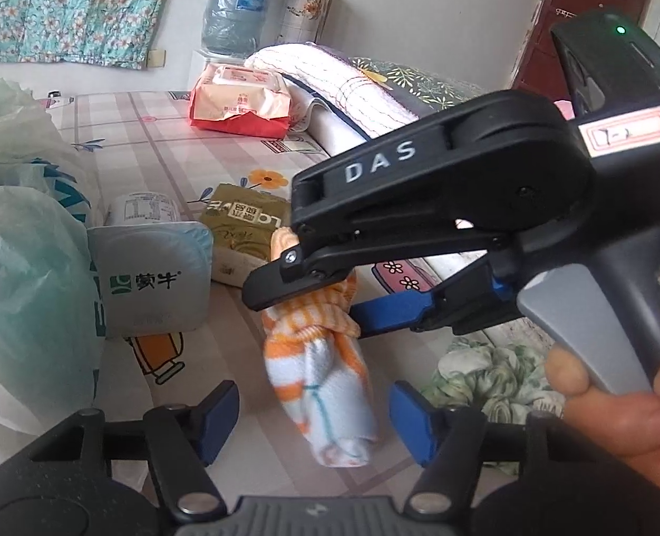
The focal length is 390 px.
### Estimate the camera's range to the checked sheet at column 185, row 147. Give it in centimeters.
Somewhere near 36.3 centimeters.

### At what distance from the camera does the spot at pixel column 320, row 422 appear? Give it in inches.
It's roughly 6.2 inches from the lens.

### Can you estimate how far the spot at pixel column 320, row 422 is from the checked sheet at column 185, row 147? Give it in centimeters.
31.0 centimeters or so.

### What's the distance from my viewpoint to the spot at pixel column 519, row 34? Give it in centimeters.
The spot at pixel column 519, row 34 sits about 217.2 centimeters away.

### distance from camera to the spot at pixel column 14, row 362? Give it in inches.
Roughly 3.3 inches from the viewpoint.

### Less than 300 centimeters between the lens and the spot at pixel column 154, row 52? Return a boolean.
true

